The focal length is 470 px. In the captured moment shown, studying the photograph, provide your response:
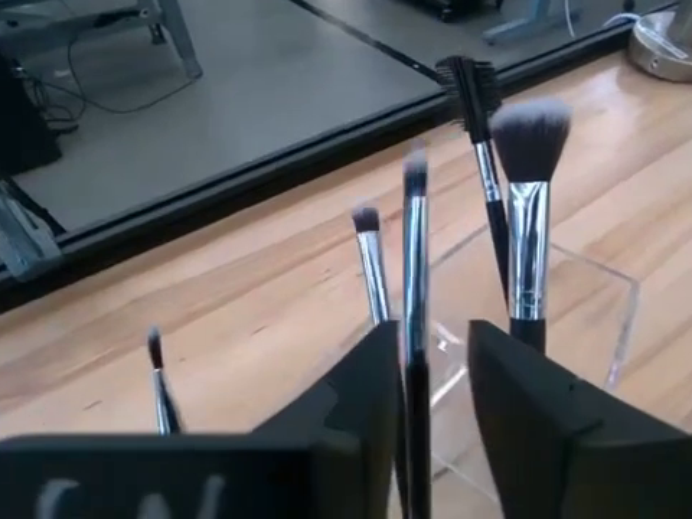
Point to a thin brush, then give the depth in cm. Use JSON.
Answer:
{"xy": [414, 260], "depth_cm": 13.2}

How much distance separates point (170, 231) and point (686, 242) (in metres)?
0.30

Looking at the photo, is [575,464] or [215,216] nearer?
[575,464]

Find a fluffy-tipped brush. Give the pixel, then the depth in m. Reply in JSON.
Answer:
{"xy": [526, 188], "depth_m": 0.152}

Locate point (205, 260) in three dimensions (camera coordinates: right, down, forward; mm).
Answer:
(-79, 0, 276)

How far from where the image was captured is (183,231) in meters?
0.29

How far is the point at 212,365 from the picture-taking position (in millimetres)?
225

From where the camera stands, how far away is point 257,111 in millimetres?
2147

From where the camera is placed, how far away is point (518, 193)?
154 millimetres

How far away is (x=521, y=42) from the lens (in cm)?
244.9

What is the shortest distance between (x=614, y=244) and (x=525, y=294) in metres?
0.14

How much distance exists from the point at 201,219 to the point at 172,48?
2.79 metres

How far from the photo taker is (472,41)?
2.53 metres

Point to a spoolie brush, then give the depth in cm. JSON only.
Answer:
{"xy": [467, 88], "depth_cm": 15.5}

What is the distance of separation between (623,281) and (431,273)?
10.2 cm

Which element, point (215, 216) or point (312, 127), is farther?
point (312, 127)

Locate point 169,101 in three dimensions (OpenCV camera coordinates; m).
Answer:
(-0.815, -0.737, 2.274)

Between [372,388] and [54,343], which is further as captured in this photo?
[54,343]

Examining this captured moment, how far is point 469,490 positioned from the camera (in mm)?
169

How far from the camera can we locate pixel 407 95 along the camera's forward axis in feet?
7.09
